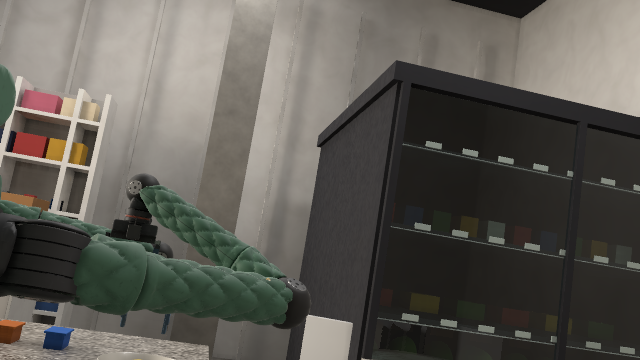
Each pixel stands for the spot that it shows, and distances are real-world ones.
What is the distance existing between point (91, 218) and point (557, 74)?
524.4 cm

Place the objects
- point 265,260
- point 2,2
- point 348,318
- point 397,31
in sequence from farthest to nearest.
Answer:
point 397,31, point 2,2, point 348,318, point 265,260

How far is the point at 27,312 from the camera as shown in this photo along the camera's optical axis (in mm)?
4432

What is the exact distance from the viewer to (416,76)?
340.4 cm

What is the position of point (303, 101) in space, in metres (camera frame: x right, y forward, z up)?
(-0.198, 6.763, 0.942)

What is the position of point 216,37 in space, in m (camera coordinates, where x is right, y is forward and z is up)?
(-1.219, 6.640, 1.679)

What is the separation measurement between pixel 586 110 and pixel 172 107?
4.441m

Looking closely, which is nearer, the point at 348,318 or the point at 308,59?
the point at 348,318

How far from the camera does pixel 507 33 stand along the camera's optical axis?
741.5cm

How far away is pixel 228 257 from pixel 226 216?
3.997m

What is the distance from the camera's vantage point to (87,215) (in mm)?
5325

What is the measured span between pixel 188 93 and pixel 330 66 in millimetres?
1732

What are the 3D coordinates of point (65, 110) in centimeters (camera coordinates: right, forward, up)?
(-240.6, 532.8, 65.7)

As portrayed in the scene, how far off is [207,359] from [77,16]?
17.847 ft

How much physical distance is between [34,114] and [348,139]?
3.013 meters

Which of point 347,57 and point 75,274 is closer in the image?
point 75,274

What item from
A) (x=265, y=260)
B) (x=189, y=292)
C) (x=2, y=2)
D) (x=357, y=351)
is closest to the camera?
(x=189, y=292)

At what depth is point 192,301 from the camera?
3.585ft

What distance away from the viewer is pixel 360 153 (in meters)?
4.003

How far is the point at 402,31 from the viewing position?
712.0 cm

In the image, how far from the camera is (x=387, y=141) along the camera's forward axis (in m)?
3.392

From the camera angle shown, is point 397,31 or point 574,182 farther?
point 397,31

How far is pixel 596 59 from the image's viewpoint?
5730 millimetres
